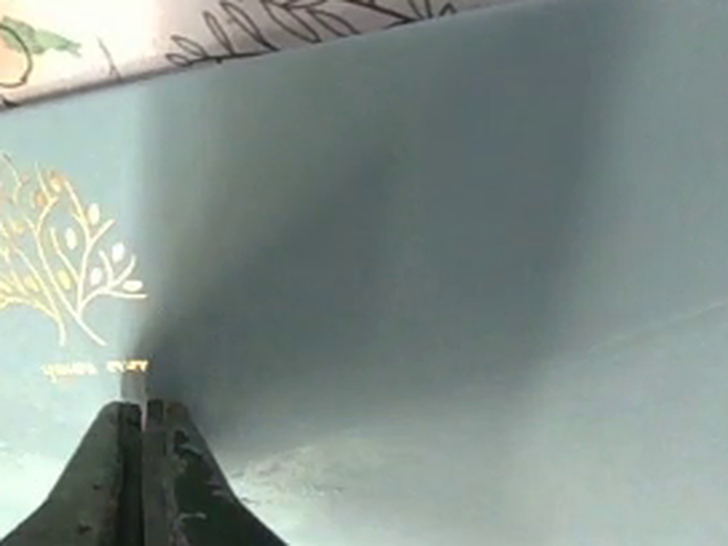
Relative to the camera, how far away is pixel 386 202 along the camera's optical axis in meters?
0.118

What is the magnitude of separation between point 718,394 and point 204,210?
0.055 meters

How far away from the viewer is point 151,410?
5.19 inches

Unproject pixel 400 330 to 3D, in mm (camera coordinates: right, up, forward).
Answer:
(3, -6, 126)

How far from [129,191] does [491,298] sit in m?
0.042

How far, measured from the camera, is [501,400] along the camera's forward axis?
12.7 cm

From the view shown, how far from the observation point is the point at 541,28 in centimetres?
10.3

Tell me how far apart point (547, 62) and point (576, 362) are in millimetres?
32

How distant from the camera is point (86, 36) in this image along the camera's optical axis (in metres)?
0.120

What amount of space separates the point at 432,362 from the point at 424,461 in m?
0.015

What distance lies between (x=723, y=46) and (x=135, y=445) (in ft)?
0.224

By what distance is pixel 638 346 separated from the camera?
0.385ft

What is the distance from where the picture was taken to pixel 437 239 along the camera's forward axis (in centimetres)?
11.8

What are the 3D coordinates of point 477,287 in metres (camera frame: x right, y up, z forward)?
(0.011, -0.001, 0.120)

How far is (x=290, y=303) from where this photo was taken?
130 mm

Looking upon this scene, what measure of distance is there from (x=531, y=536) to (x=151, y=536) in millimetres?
53

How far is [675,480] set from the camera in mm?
125

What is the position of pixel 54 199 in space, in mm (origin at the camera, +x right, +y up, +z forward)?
(-37, 9, 134)
